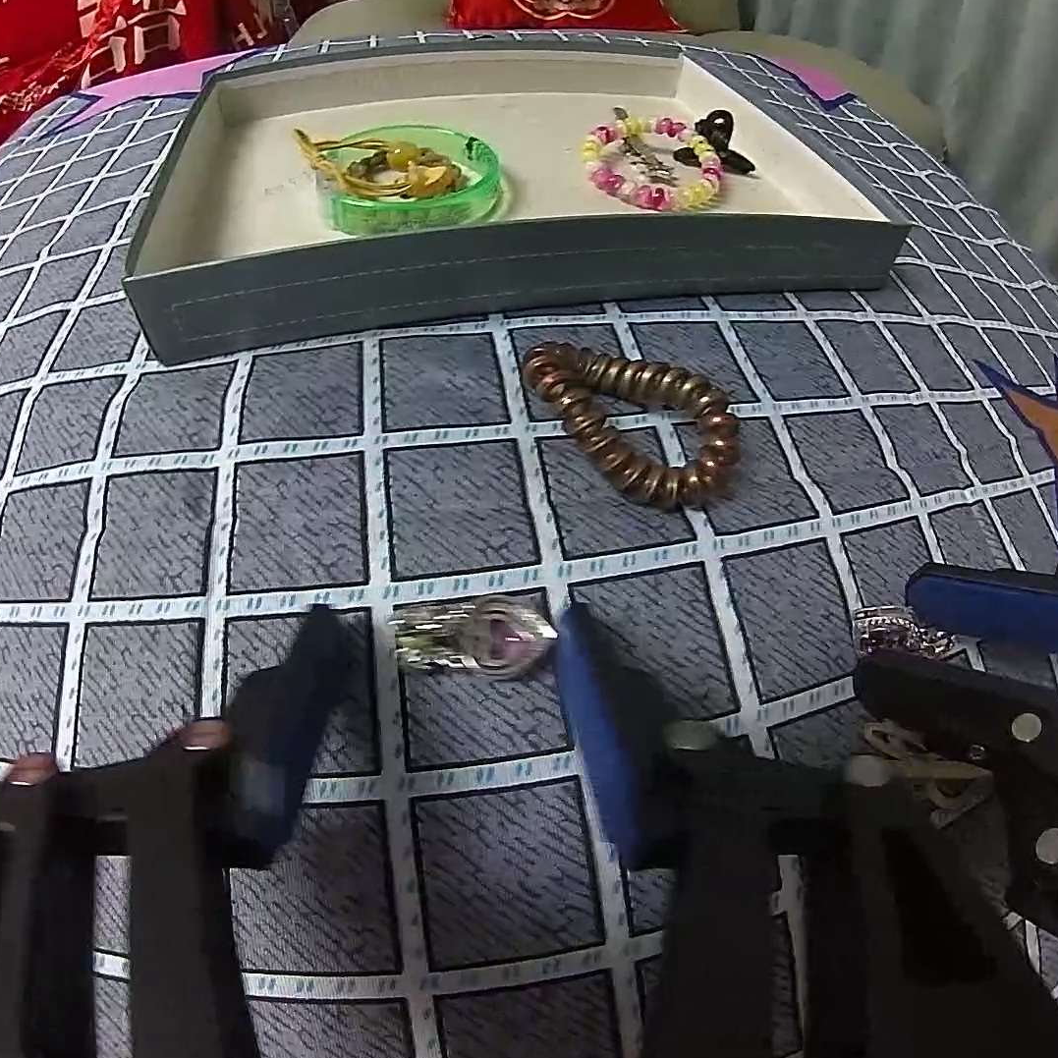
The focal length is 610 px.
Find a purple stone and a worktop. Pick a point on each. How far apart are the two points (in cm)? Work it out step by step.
Purple stone: pixel (476, 641), depth ≈ 12.6 cm
Worktop: pixel (49, 538), depth ≈ 14.1 cm
Offset in the image plane ≈ 11.8 cm
Depth offset = 14.1 − 12.6 = 1.5 cm
Total distance = √(offset in the image plane² + depth offset²) = √(11.8² + 1.5²) = 11.9 cm
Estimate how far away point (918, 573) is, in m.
0.125
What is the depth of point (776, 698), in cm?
11.7
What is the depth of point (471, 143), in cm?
23.1
